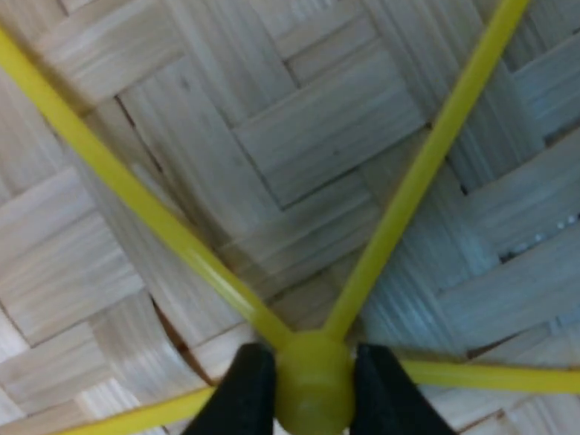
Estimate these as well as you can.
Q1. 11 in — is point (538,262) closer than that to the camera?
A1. Yes.

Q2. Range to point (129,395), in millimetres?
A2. The distance from the camera to point (129,395) is 146 mm.

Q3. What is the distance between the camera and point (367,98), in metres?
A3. Point (367,98) appears at a camera distance of 0.13 m.

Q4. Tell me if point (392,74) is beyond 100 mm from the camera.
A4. Yes.

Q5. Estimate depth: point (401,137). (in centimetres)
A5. Looking through the camera, point (401,137) is about 13 cm away.

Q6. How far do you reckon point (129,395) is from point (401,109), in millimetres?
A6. The vector from point (129,395) to point (401,109) has a length of 84 mm.

